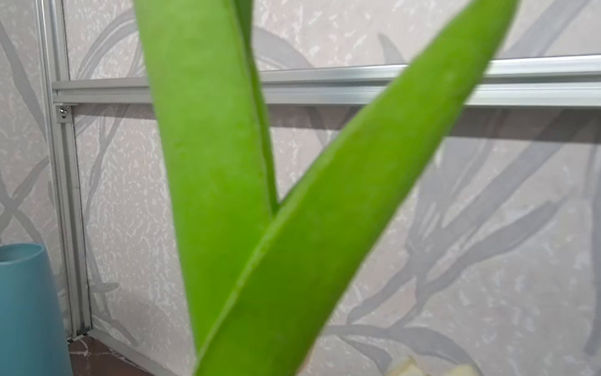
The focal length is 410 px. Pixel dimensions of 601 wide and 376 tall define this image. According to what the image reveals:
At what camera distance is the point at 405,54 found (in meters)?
0.39

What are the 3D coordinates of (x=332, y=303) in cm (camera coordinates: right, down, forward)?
(0.5, 1.8, 6.8)

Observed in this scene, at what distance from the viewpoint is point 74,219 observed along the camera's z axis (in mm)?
656

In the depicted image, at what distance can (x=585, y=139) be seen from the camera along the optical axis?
345 mm

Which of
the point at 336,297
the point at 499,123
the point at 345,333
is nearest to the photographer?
the point at 336,297

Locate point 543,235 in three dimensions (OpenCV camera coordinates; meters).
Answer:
(0.182, 0.038, 0.363)

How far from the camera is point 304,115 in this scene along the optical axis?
1.457 ft

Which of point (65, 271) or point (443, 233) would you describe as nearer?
point (443, 233)

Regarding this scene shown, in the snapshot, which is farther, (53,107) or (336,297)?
(53,107)

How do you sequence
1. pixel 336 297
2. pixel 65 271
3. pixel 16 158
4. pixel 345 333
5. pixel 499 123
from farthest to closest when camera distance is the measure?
pixel 65 271 > pixel 16 158 > pixel 345 333 > pixel 499 123 > pixel 336 297

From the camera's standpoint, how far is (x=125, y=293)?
2.089ft

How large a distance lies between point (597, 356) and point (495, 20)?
378mm

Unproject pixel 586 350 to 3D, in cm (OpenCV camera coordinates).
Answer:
(21.3, 12.0, 35.8)

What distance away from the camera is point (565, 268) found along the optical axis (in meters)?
0.36

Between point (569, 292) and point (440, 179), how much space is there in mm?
122

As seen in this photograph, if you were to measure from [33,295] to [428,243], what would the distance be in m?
0.41

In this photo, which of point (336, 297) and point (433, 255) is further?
point (433, 255)

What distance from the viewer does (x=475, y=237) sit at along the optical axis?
1.261 feet

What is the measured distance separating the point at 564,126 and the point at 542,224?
0.226 ft

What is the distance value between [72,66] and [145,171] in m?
0.21

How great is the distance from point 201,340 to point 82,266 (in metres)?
0.72

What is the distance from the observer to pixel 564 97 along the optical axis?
1.021 feet

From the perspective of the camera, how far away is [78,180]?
2.145 ft
